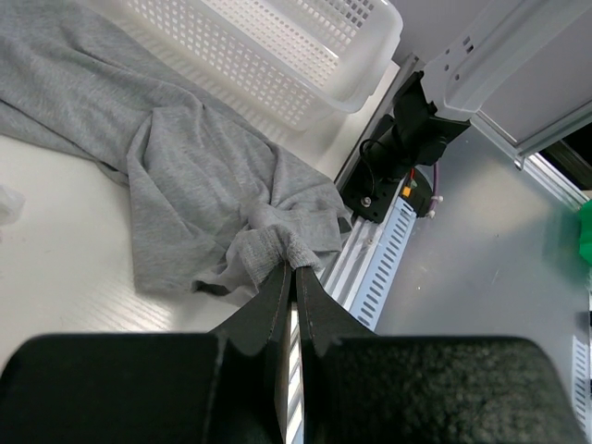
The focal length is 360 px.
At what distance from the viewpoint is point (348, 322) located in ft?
0.281

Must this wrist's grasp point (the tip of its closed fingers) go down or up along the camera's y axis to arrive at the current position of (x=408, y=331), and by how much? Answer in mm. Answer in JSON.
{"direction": "down", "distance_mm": 112}

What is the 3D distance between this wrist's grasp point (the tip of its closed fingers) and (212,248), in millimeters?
231

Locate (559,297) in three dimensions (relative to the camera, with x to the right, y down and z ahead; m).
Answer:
(0.444, 0.118, 0.610)

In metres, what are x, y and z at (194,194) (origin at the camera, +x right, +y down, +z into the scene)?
(-0.106, -0.034, 0.371)

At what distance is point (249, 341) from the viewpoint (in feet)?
0.235

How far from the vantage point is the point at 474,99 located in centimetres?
37.2

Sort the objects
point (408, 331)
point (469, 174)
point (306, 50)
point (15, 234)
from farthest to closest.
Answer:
point (469, 174) → point (306, 50) → point (408, 331) → point (15, 234)

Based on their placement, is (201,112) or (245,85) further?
(245,85)

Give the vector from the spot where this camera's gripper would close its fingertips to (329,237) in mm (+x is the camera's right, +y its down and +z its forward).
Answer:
(37, -6, 265)

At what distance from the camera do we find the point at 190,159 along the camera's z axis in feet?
1.295

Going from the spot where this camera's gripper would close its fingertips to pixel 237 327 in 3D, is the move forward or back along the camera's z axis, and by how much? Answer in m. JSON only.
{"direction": "back", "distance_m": 0.068}

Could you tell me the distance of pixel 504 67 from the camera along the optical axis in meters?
0.335

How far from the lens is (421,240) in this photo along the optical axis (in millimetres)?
519

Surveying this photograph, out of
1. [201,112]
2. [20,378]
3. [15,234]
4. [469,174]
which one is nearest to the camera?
[20,378]

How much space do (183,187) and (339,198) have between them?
0.194 m

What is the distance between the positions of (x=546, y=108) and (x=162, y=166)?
26.88 inches

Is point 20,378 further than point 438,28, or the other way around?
point 438,28

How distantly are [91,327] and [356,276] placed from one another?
0.286 meters

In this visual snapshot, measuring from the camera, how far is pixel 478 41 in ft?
1.091

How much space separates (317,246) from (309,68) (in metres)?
0.303

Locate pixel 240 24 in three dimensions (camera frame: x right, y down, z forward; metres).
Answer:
(-0.085, -0.296, 0.525)

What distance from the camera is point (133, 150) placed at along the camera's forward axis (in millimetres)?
357

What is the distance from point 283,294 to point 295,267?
0.031m

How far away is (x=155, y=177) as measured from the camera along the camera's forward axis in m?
0.358

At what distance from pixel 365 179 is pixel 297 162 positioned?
4.16 inches

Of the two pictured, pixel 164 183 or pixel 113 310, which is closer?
pixel 113 310
